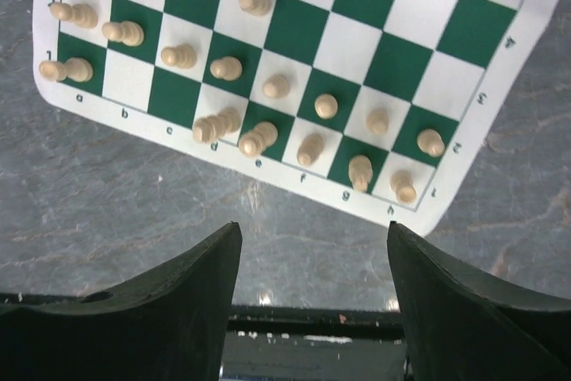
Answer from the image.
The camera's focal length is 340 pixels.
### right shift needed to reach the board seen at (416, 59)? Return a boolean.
true

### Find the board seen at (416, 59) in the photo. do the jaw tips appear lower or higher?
lower

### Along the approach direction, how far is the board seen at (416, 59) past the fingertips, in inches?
5.2

